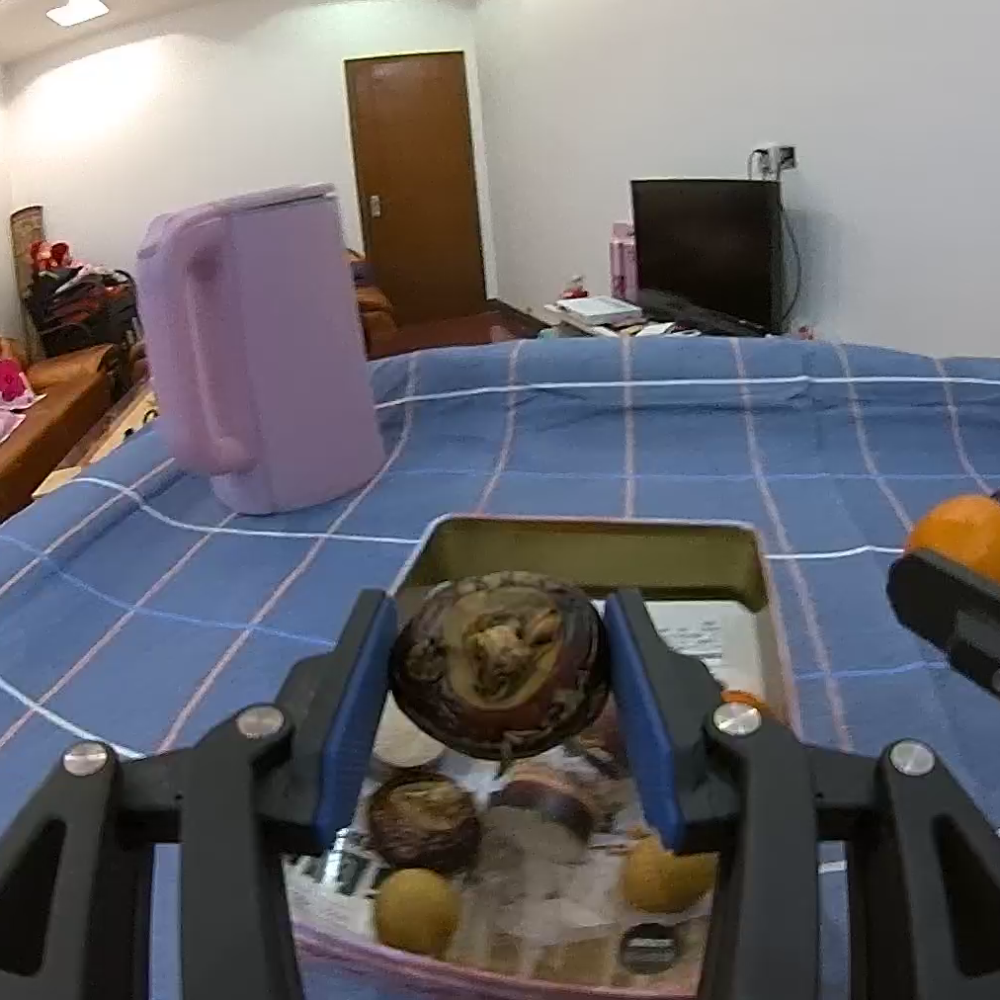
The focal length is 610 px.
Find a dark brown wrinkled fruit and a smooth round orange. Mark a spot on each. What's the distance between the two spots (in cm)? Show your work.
Dark brown wrinkled fruit: at (502, 662), depth: about 10.0 cm
Smooth round orange: at (973, 533), depth: about 10.1 cm
Gap across the image: about 10.5 cm
Depth gap = 10.1 - 10.0 = 0.1 cm
Straight-line distance = sqrt(gap across the image^2 + depth gap^2) = sqrt(10.5^2 + 0.1^2) = 10.5 cm
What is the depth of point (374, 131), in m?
3.77
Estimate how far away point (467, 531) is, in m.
0.28
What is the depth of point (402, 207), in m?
4.03
